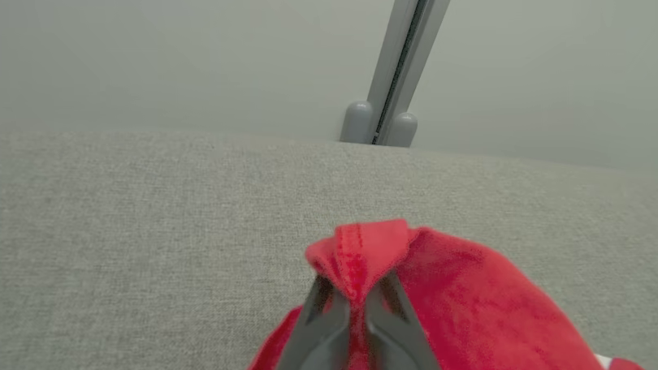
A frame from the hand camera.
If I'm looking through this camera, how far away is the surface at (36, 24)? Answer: 49.1 cm
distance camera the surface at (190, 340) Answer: 14.9 cm
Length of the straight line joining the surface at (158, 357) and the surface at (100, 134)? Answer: 16.5 cm
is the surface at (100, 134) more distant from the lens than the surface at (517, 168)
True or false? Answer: false
